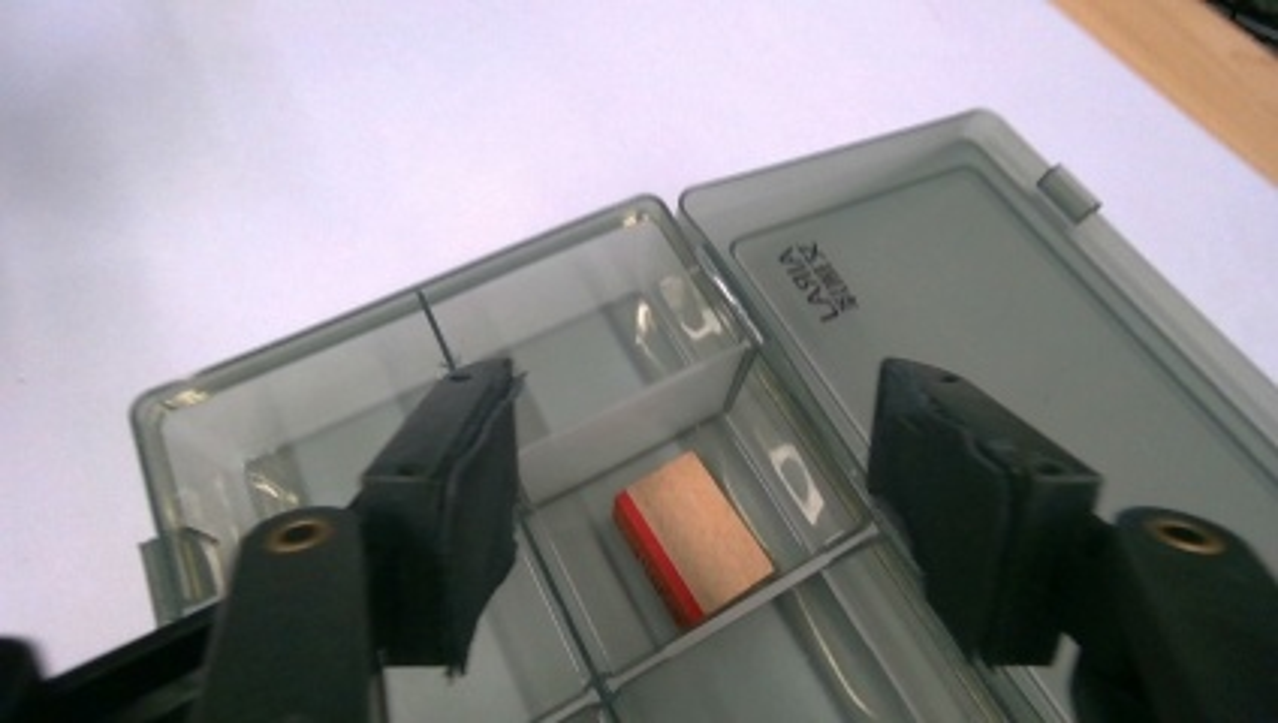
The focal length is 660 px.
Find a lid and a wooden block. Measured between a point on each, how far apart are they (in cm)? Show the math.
Lid: pixel (917, 248), depth ≈ 20.8 cm
Wooden block: pixel (688, 537), depth ≈ 15.5 cm
Gap in the image plane ≈ 10.9 cm
Depth gap = 20.8 − 15.5 = 5.3 cm
Distance = √(gap in the image plane² + depth gap²) = √(10.9² + 5.3²) = 12.1 cm
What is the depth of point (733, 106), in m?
0.24
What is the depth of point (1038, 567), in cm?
6.8
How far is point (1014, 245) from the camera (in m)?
0.21
